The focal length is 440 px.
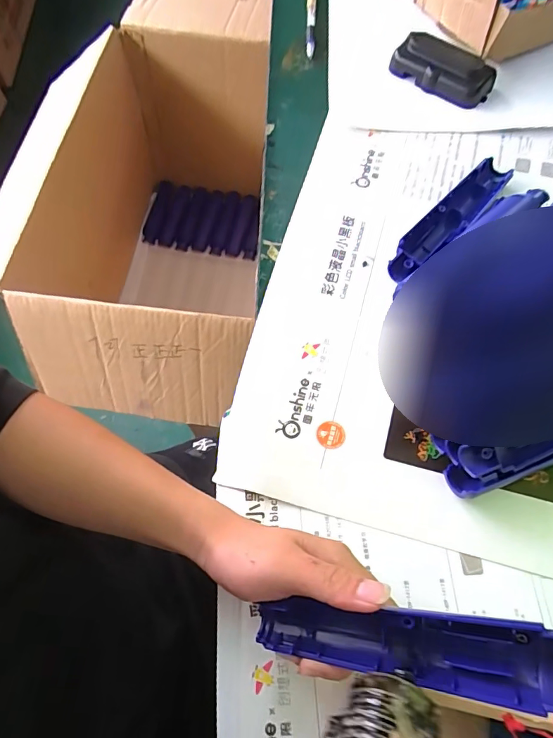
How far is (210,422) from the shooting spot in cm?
63.6

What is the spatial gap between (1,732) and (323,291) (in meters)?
0.393

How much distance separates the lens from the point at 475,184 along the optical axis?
46.2 cm

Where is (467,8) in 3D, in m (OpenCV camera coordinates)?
(0.202, -0.375, 0.538)

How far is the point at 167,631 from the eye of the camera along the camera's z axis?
345 millimetres

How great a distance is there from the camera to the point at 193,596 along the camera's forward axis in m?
0.368

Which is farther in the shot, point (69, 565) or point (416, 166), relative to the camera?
point (416, 166)

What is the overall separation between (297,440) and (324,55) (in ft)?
1.498

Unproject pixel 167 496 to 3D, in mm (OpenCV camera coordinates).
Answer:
(-72, 84, 278)

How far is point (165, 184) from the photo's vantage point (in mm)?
1044

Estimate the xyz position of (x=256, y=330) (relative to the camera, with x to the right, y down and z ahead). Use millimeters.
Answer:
(-18, -30, 387)

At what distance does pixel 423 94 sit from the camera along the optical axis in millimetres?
535

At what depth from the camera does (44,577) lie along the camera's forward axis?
0.964 feet

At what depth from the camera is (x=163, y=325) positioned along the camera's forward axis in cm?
56.4

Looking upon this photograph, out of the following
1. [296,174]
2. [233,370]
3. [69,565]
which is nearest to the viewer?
[69,565]

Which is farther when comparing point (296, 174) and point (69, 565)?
point (296, 174)

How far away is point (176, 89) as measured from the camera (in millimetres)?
908

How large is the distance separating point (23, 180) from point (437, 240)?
3.114ft

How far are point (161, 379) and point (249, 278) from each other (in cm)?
46.1

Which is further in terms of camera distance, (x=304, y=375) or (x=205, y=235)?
(x=205, y=235)

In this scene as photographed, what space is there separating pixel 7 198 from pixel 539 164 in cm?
101.4

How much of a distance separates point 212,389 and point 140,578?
28.3 centimetres

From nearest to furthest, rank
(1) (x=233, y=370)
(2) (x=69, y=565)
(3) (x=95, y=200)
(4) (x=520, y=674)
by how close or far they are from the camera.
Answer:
(4) (x=520, y=674), (2) (x=69, y=565), (1) (x=233, y=370), (3) (x=95, y=200)
